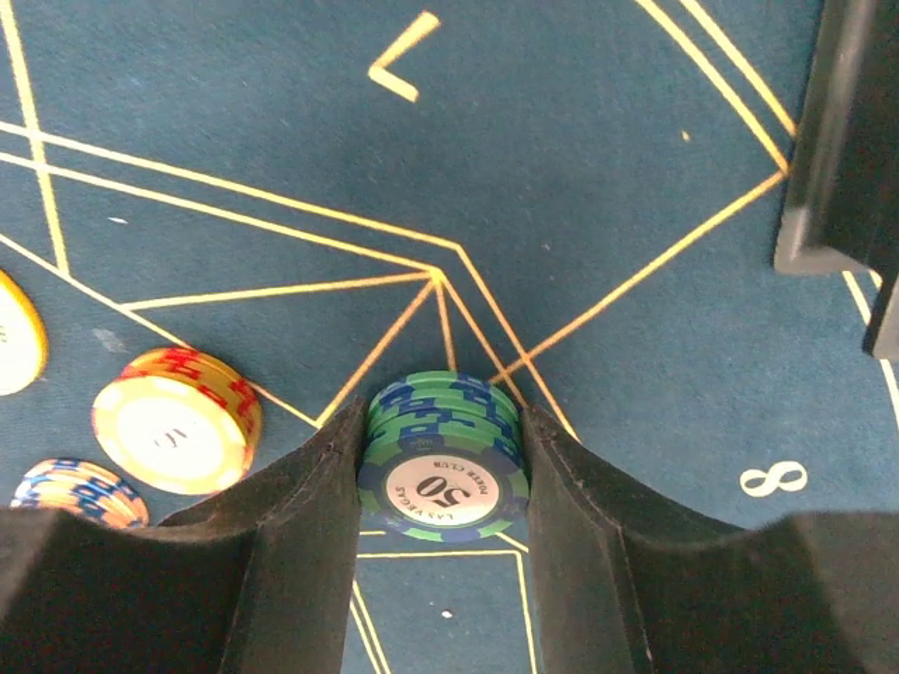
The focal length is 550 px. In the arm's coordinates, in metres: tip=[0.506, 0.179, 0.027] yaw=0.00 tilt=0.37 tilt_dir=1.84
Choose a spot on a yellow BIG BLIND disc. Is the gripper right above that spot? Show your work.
Yellow BIG BLIND disc: at (23, 337)
Going straight down, the gripper lands at: (444, 415)
Error right in the picture ≈ -0.114 m
Error up in the picture ≈ 0.019 m
Picture right, in the arm's axes = (cos(yaw), sin(yaw)) = (cos(0.00), sin(0.00)) = (1.000, 0.000)
Picture up, in the arm's axes = (-sin(yaw), cos(yaw)) = (0.000, 1.000)
Move = error right * picture right + error up * picture up = -0.114 * (1.000, 0.000) + 0.019 * (0.000, 1.000) = (-0.114, 0.019) m
Target = tip + move = (0.506, 0.179) + (-0.114, 0.019) = (0.392, 0.198) m
Length of the move = sqrt((-0.114)^2 + 0.019^2) = 0.116 m
Lined up (within 0.02 m)? 0.116 >= 0.02, so no
